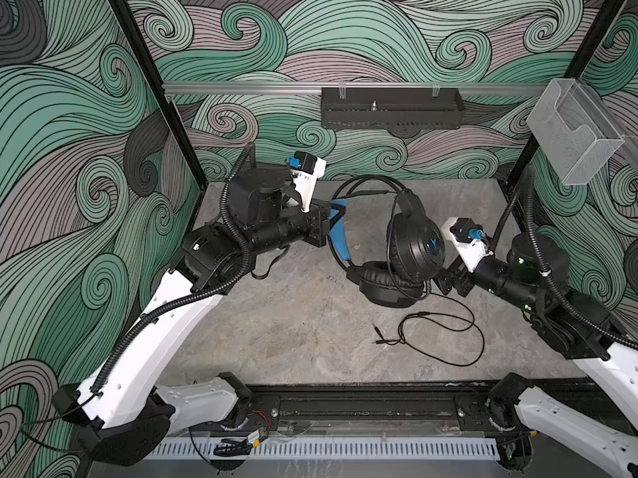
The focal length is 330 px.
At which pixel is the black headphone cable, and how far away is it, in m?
(400, 341), 0.854 m
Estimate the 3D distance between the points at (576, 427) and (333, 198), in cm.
55.7
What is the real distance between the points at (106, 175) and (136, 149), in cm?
14.1
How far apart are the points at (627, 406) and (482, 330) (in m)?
0.469
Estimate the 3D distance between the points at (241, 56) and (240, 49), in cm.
2.0
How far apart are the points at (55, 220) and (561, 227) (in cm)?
131.0
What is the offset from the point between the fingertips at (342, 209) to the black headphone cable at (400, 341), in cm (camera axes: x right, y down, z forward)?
15.3, 34.9, 24.8
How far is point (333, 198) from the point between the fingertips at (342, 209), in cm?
3.6
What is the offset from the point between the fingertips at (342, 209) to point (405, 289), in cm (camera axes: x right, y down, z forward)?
9.0, 11.4, -14.3
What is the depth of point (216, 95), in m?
1.024
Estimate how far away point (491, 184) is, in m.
1.262
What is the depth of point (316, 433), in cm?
73.2
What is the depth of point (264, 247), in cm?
47.1
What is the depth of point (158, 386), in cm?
49.6
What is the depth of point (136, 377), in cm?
37.2
